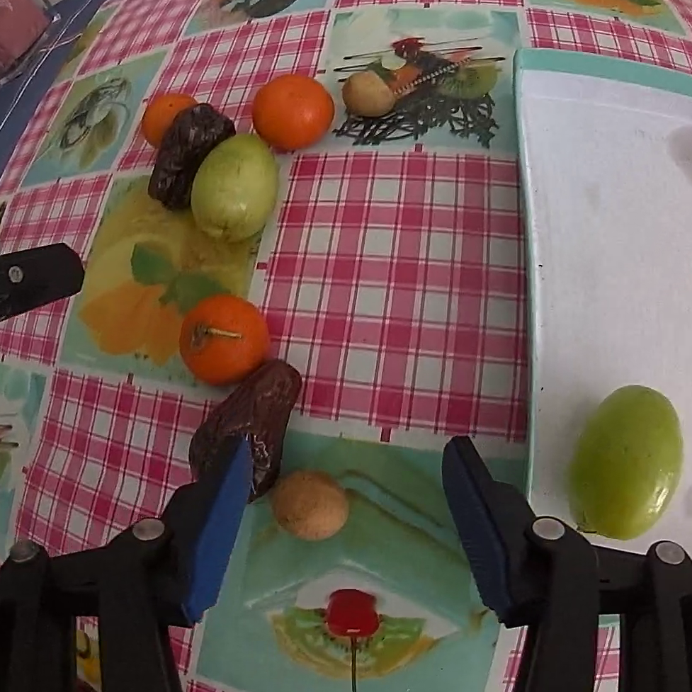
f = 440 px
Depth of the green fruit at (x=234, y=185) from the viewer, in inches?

Approximately 6.5 in.

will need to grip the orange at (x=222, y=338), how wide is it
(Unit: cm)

Approximately 3.5 cm.

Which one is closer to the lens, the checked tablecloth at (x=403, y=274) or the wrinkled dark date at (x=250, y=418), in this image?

The wrinkled dark date.

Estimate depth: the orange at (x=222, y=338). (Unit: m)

Approximately 0.152 m.

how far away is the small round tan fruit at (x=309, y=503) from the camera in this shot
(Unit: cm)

Approximately 13.8 cm.

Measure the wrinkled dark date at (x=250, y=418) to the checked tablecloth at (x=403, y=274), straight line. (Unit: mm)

Approximately 82 mm.

